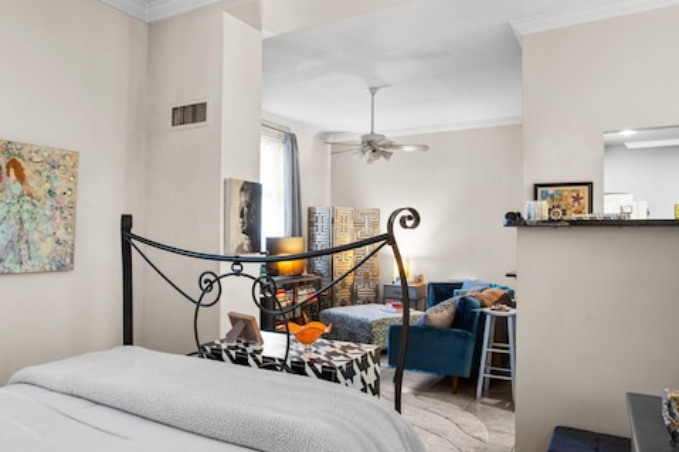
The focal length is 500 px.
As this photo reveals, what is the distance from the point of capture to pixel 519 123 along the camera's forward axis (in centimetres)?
693

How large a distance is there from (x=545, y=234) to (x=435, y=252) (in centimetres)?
488

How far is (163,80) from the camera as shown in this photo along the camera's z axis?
11.4 feet

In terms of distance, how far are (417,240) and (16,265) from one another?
18.5ft

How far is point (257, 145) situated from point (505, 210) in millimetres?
4535

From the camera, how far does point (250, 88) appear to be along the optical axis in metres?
3.47

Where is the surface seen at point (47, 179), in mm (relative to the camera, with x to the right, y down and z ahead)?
(-1687, -269, 2840)

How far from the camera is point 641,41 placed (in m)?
3.57

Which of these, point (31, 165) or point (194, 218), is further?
point (194, 218)

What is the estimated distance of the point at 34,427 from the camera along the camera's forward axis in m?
1.46

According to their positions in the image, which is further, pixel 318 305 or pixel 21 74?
pixel 318 305

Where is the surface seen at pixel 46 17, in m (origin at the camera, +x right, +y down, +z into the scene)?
(-1.72, -1.22, 2.90)

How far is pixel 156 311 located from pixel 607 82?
3521 mm

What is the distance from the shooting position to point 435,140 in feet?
24.6

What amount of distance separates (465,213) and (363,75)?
291cm

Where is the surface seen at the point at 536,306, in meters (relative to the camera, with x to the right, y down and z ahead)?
(0.99, 0.41, 2.57)

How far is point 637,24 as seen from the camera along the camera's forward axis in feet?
11.8

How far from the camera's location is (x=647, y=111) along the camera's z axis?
11.7 feet

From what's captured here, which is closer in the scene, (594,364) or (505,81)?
(594,364)

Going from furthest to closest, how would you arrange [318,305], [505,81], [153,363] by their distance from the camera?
1. [318,305]
2. [505,81]
3. [153,363]

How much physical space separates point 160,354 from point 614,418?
2.09 metres

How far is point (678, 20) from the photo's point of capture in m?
3.48

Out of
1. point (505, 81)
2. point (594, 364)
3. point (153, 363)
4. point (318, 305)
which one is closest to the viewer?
point (153, 363)
